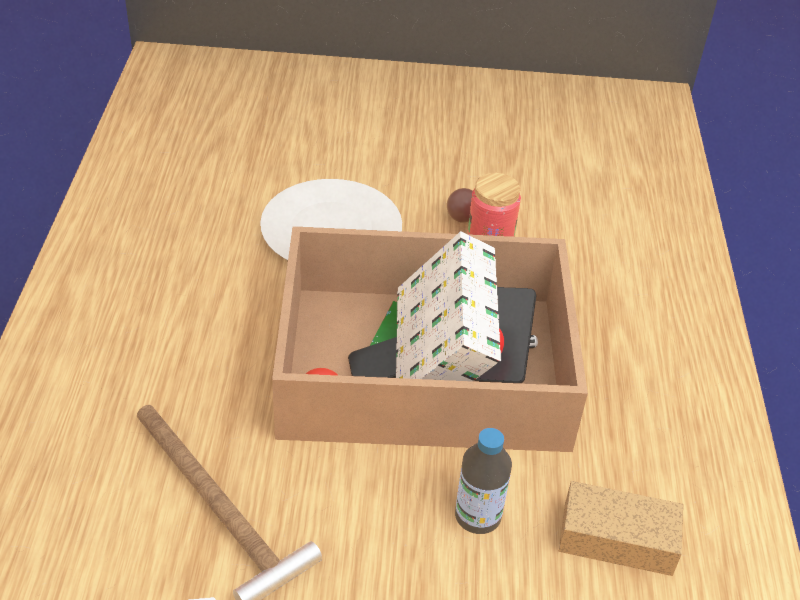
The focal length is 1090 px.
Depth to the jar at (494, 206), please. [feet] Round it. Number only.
5
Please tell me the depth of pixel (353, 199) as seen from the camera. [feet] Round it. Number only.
6
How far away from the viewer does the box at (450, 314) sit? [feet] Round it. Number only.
5
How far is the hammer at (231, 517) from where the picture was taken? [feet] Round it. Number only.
4
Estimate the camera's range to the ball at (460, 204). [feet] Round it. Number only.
6
